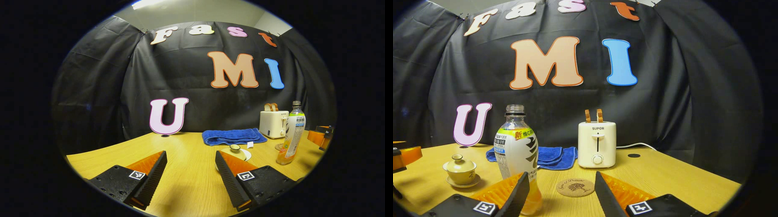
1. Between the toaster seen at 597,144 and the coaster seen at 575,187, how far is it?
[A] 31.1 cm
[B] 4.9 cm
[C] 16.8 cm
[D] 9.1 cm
C
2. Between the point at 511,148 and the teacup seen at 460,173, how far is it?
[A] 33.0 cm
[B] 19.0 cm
B
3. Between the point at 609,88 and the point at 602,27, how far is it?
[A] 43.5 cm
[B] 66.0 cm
A
